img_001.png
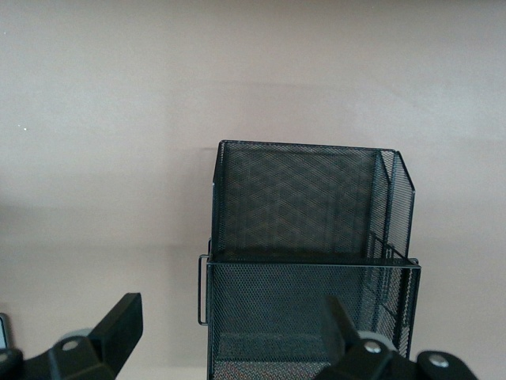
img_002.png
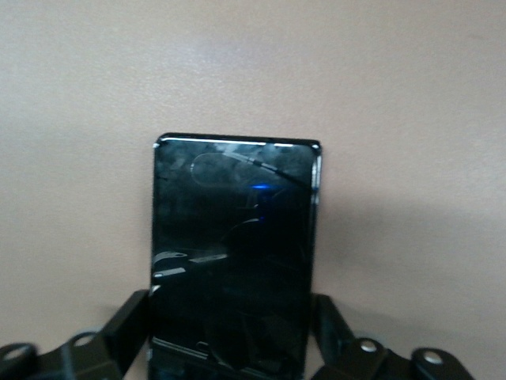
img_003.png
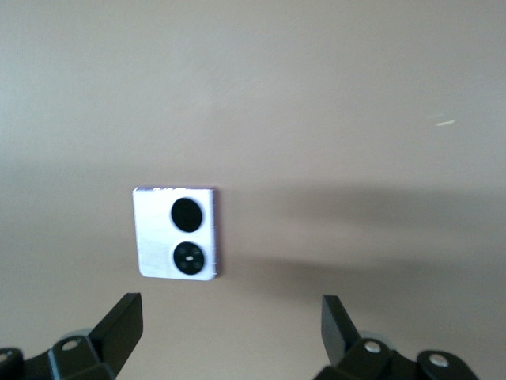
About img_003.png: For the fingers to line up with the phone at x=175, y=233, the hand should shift 6.2 cm left.
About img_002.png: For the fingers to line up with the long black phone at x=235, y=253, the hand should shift 0.2 cm right.
